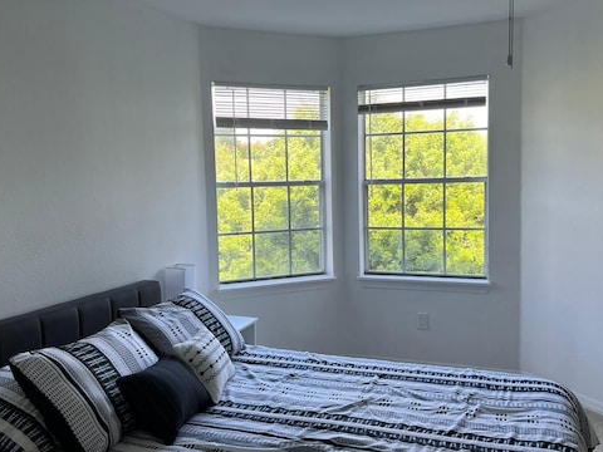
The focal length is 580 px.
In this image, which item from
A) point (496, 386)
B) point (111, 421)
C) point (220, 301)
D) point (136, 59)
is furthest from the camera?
point (220, 301)

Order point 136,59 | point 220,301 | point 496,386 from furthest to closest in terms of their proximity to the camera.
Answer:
point 220,301 > point 136,59 > point 496,386

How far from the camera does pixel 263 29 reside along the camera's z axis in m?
3.94

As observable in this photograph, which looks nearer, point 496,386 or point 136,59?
point 496,386

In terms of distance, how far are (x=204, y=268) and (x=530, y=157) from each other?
2318 millimetres

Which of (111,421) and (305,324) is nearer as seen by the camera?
(111,421)

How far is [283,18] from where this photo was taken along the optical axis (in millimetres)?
3672

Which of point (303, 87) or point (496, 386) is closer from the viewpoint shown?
point (496, 386)

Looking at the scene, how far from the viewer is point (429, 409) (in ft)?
7.40

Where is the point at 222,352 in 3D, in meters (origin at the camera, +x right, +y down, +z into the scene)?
(-0.35, 0.57, 2.60)

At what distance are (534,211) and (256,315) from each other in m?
2.03

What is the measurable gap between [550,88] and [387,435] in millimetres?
2671

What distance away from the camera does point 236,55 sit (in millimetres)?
3935

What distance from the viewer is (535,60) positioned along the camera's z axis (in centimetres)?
383

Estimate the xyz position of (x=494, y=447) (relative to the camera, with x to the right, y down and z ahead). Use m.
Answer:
(0.64, 0.73, 1.94)

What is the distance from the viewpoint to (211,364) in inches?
96.2

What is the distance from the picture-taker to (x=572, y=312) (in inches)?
145

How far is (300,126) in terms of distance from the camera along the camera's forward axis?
4193mm

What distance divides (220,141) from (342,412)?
2.28 m

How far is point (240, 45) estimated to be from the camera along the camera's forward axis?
3.94m

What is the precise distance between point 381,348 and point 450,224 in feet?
3.53

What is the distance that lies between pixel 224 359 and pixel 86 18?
6.05ft

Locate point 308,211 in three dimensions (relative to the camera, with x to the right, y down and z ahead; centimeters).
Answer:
(5, -11, 432)
